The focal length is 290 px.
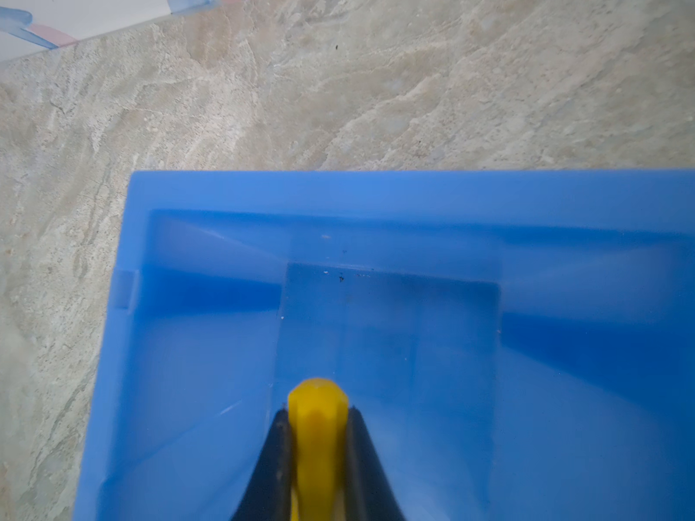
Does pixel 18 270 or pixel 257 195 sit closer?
pixel 257 195

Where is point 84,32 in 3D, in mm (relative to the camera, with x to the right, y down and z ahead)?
(-268, -218, 272)

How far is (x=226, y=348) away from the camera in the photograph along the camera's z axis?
134 millimetres

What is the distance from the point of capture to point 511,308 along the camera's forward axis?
16.1 cm

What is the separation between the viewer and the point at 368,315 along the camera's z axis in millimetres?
177

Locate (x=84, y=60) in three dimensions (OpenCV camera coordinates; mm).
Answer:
(-257, -183, 260)

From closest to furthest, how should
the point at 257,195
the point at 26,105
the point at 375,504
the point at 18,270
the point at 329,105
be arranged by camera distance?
the point at 375,504 < the point at 257,195 < the point at 329,105 < the point at 18,270 < the point at 26,105

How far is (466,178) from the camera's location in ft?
0.23

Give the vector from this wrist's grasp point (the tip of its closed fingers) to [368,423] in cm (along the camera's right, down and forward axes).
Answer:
(2.2, 3.8, 7.7)

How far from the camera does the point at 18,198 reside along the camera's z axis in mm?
258

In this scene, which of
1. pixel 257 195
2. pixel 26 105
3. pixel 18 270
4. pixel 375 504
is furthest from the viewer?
pixel 26 105

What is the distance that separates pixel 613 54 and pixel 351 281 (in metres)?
0.18

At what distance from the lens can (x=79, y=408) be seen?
8.51 inches

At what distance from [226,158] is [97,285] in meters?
0.15

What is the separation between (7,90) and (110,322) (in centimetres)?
40.2

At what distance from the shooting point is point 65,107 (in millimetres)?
258

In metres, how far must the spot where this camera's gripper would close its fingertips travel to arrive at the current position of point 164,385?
0.06

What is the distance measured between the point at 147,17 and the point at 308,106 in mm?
203

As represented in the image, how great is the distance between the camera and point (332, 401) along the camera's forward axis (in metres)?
0.08

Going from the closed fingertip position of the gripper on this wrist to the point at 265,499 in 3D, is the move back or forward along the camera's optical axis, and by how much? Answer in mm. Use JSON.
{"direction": "back", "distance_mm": 35}

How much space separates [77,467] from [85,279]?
0.459ft

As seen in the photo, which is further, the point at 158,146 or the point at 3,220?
the point at 3,220

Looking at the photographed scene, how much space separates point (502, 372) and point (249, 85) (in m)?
0.24

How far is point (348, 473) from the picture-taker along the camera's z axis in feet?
0.22

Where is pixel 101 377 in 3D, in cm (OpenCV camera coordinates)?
(-7.5, 3.4, 8.2)

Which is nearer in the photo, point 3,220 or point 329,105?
point 329,105

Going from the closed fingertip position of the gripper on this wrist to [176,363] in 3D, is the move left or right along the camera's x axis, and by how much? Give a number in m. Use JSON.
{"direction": "left", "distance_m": 0.053}
